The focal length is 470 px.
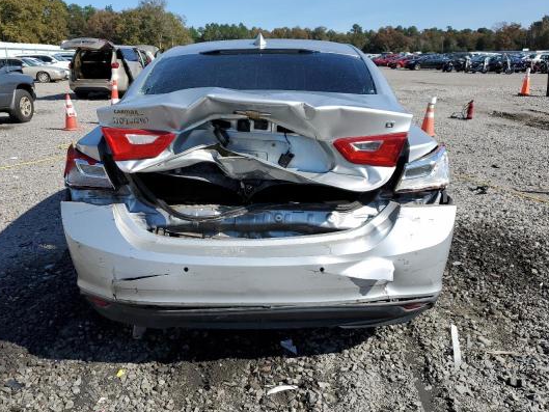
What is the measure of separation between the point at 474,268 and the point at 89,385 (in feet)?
9.41

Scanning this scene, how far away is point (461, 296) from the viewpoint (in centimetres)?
334

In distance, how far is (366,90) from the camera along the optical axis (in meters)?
2.86

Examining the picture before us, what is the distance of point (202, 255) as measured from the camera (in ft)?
7.09

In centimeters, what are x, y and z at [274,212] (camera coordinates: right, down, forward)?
(0, 3, 233)

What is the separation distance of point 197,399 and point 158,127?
134 centimetres

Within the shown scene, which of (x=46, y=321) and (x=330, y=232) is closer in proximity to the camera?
(x=330, y=232)

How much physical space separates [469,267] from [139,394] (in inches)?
104

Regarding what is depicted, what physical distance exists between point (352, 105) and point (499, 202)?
12.3 ft

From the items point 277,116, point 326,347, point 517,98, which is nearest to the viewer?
point 277,116

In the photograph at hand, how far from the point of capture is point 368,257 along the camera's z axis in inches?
85.9

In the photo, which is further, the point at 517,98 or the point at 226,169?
the point at 517,98

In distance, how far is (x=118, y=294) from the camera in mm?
2237

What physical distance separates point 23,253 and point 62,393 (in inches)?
74.3

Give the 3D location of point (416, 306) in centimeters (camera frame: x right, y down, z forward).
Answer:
(69, 49, 233)

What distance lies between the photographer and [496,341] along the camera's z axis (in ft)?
9.25

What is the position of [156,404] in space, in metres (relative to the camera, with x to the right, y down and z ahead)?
(-0.57, 0.96, 2.28)

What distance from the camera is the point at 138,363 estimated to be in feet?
8.37

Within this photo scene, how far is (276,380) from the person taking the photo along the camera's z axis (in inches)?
97.2

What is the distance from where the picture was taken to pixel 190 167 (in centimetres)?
247

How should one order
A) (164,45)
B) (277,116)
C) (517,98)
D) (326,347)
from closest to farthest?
(277,116) → (326,347) → (517,98) → (164,45)

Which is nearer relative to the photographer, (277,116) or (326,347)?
(277,116)

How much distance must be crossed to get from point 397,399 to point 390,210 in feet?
3.04
